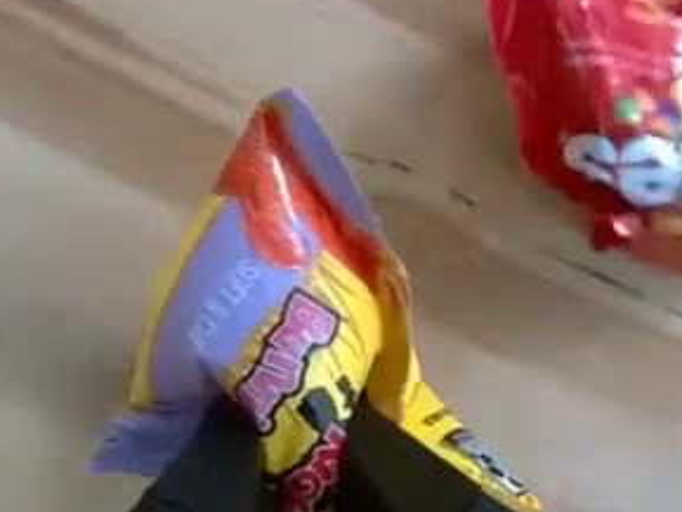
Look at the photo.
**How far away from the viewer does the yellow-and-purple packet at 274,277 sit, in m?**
0.094 metres

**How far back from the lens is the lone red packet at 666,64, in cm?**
12.5 centimetres

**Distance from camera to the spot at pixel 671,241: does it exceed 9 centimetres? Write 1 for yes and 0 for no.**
1

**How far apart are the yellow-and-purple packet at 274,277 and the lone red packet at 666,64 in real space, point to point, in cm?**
7.2 centimetres

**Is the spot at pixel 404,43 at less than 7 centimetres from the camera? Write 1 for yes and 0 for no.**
0

